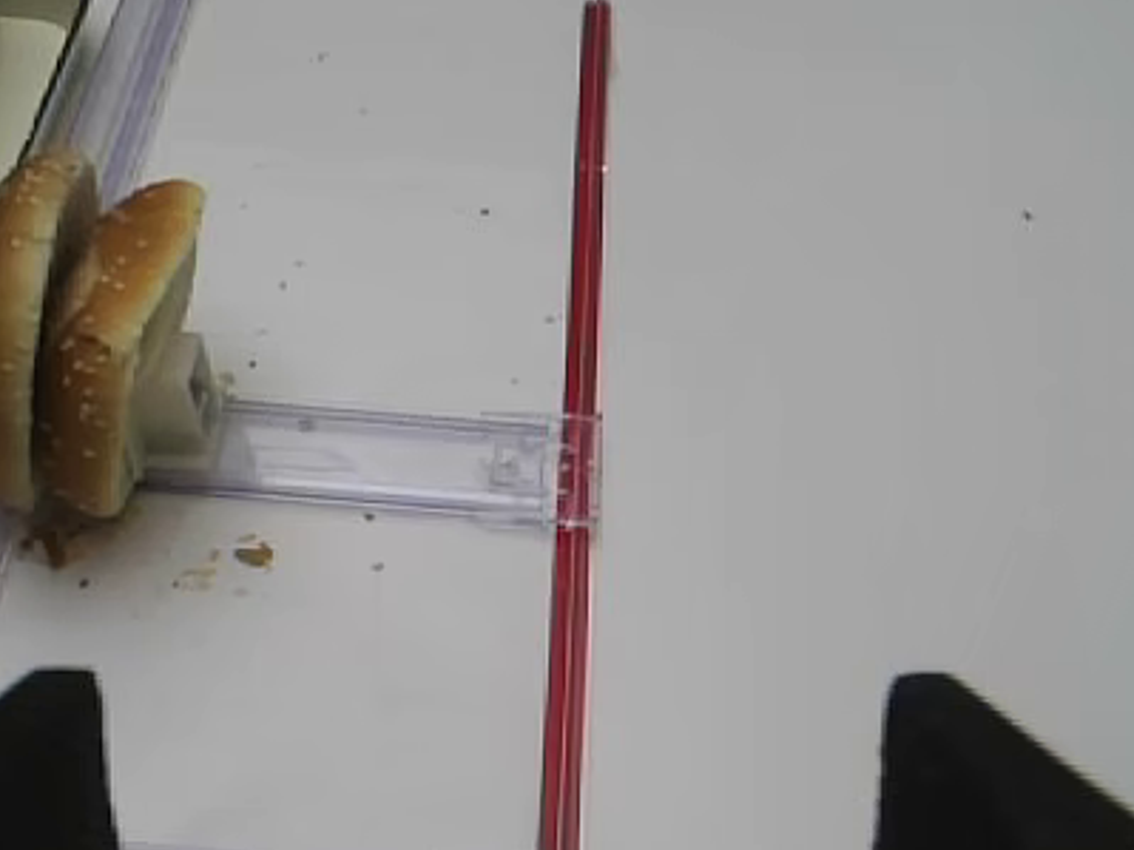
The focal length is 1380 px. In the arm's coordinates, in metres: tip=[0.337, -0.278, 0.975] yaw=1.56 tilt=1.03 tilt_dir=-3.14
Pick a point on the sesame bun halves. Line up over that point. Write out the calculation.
Sesame bun halves: at (63, 342)
Where the gripper would land: below the image
Gap right in the image ≈ -0.106 m
Gap up in the image ≈ 0.168 m
Image right, in the arm's axes = (cos(yaw), sin(yaw)) = (cos(1.56), sin(1.56)) = (0.011, 1.000)
Image up, in the arm's axes = (-sin(yaw), cos(yaw)) = (-1.000, 0.011)
Move = gap right × image right + gap up × image up = -0.106 × (0.011, 1.000) + 0.168 × (-1.000, 0.011) = (-0.169, -0.104) m
New position = tip + move = (0.337, -0.278) + (-0.169, -0.104) = (0.168, -0.382) m
Distance to move = √((-0.169)² + (-0.104)²) = 0.198 m
Lined up to begin with (within 0.02 m)? 0.198 ≥ 0.02, so no
